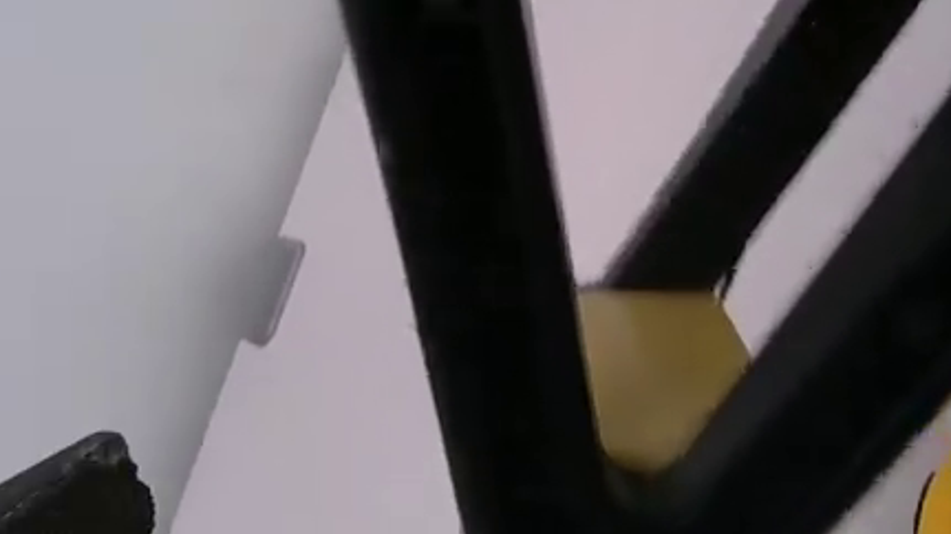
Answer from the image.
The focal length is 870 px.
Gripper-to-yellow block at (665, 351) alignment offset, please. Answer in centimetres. right 1.0cm / up 2.5cm
